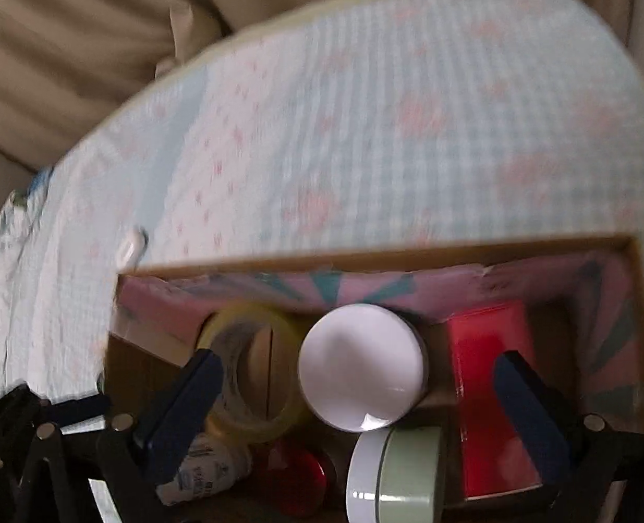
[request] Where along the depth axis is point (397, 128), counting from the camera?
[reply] The depth is 251 millimeters.
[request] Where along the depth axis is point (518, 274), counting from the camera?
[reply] The depth is 111 millimeters.
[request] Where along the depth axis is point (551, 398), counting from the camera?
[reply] The depth is 67 millimeters.
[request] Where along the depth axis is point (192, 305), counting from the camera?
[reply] The depth is 231 millimeters.
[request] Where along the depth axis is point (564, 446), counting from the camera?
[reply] The depth is 51 millimeters.
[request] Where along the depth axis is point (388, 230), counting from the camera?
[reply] The depth is 225 millimeters.
